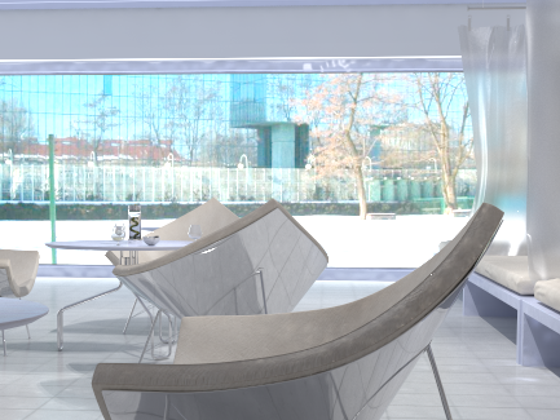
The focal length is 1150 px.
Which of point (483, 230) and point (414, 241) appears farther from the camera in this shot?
point (414, 241)

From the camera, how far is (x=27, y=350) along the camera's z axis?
5.57 metres

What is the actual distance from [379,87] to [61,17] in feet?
11.4

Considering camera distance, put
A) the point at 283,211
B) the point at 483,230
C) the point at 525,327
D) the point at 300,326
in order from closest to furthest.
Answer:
the point at 483,230, the point at 300,326, the point at 283,211, the point at 525,327

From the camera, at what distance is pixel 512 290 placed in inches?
231

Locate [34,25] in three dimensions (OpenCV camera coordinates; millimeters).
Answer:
(-2240, -1683, 10451)

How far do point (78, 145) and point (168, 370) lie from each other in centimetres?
1049

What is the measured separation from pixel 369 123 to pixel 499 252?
15.6ft

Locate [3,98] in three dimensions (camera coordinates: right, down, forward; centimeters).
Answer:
(-298, -120, 1227)

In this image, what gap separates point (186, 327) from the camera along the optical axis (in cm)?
280

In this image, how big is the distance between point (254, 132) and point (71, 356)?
6.96m

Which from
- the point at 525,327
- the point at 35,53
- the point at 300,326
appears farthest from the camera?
the point at 35,53

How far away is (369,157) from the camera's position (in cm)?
1212

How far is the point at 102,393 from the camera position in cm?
202

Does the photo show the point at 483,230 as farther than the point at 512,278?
No

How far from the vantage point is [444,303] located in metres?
2.15

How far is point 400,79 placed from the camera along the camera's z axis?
12097 mm

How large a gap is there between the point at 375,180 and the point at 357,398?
397 inches

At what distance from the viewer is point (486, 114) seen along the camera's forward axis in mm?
7478

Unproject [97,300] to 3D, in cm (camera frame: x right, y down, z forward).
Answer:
(-133, 66, 830)

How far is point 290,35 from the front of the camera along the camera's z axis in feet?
34.0

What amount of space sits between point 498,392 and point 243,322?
2031 mm

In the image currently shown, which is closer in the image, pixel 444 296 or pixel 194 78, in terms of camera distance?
pixel 444 296
